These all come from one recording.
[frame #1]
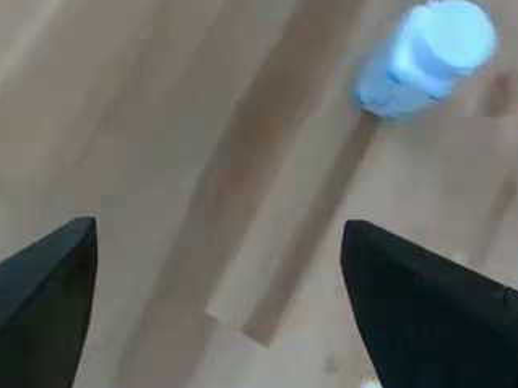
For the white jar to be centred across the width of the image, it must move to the left.
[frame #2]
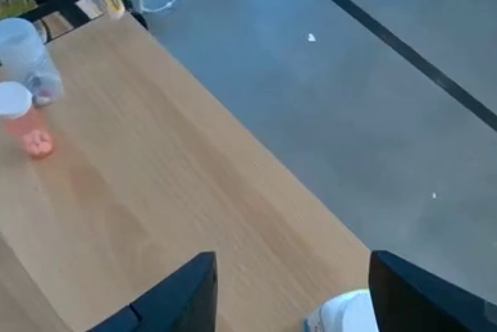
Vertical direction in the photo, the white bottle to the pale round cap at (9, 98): down.
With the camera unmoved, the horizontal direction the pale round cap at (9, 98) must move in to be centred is right.
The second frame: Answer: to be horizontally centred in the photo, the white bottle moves right.
